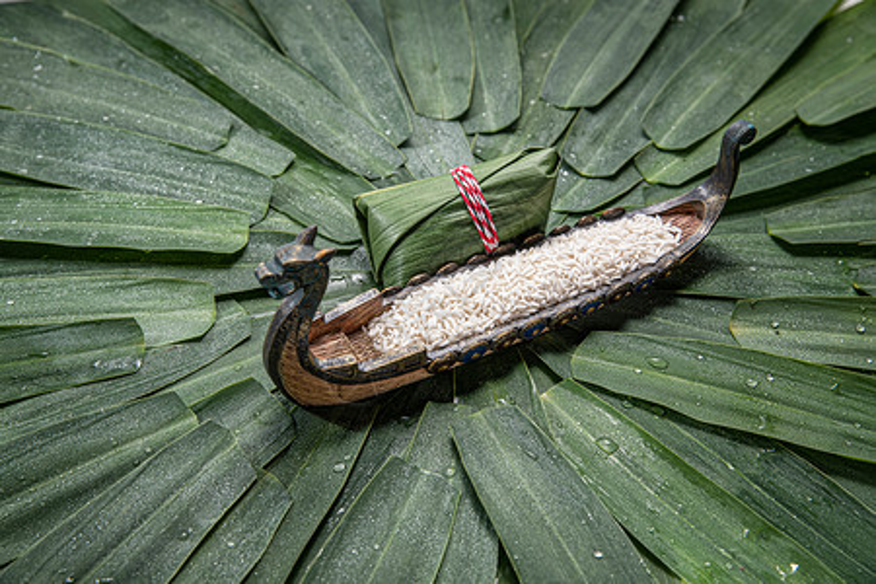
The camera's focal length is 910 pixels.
How long is the green leaf wrapping at pixel (446, 217), measured along its longest visible side, in millimeters? Number only.
=> 105
The wooden dragon boat at pixel (368, 370) is how far from the green leaf wrapping at pixel (446, 217), in millimeters? Number only.
=> 101
How wide is the wooden dragon boat at pixel (368, 370), so I know how far to open the claw, in millimeters? Number only.
=> 45
Please check if the red and white string at pixel (475, 207)'s width goes beyond 20 mm.
=> no
How much is the width of the carved dragon head at pixel (294, 265), in millimeters? Number only.
=> 20
